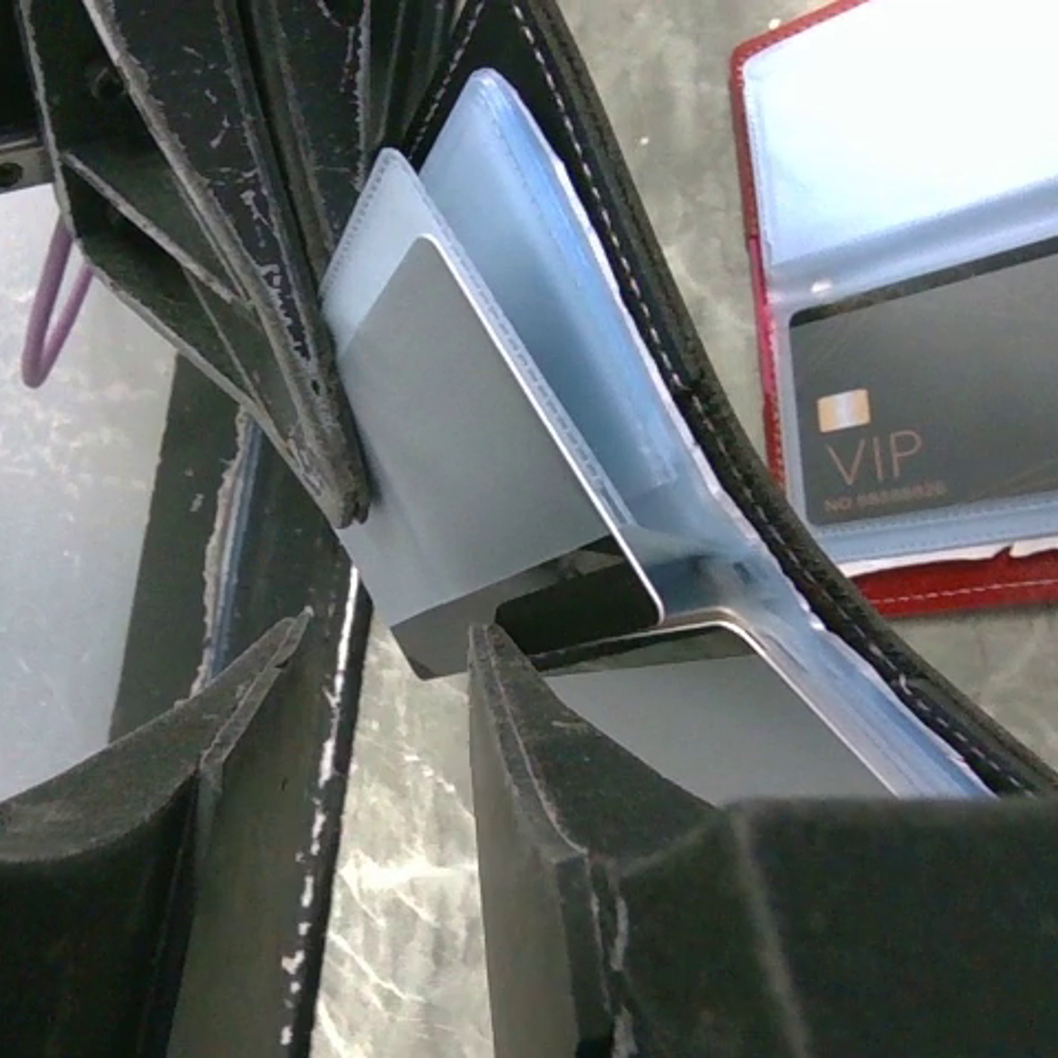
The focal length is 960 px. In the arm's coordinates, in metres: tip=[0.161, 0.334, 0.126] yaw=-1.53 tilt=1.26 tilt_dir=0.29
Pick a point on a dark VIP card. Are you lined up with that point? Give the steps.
Dark VIP card: pixel (1034, 373)
Spot straight below the gripper: (680, 708)
Gap right in the image: about 0.085 m
Gap up in the image: about 0.062 m
Image right, in the arm's axes = (cos(yaw), sin(yaw)) = (cos(-1.53), sin(-1.53)) = (0.041, -0.999)
Image up, in the arm's axes = (-sin(yaw), cos(yaw)) = (0.999, 0.041)
Move = gap right * image right + gap up * image up = 0.085 * (0.041, -0.999) + 0.062 * (0.999, 0.041) = (0.065, -0.082) m
Goal = tip + move = (0.161, 0.334) + (0.065, -0.082) = (0.226, 0.252) m
Length of the move = sqrt(0.065^2 + (-0.082)^2) = 0.105 m
Lined up (within 0.02 m)? 0.105 >= 0.02, so no
